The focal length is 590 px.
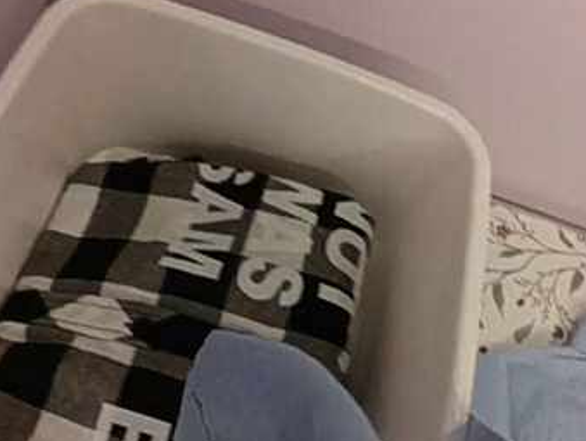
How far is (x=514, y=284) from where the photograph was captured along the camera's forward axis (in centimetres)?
50.8

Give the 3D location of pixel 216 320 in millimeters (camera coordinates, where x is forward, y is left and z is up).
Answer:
(312, 41, -54)

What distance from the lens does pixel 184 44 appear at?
0.34 m

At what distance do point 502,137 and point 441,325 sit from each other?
23.9 centimetres

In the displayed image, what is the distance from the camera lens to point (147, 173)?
383 mm

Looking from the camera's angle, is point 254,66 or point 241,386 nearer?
point 241,386

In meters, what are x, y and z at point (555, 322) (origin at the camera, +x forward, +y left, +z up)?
(0.503, -0.242, -0.095)

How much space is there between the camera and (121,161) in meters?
0.40

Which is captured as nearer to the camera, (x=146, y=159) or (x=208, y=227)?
(x=208, y=227)

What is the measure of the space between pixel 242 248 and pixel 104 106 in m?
0.14

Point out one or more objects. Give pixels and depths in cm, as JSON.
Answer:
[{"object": "folded black-and-white checked cloth", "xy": [130, 334], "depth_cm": 29.8}, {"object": "white bin", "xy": [445, 213], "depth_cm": 34.7}]

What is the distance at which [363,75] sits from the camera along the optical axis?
1.113 ft

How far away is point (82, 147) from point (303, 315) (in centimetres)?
20.0

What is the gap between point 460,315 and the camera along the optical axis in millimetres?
292

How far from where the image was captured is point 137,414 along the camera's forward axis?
0.893ft

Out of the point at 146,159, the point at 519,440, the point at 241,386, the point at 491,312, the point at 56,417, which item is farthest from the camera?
the point at 491,312

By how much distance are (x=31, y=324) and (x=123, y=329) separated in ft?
0.19

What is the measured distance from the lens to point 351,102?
353 millimetres
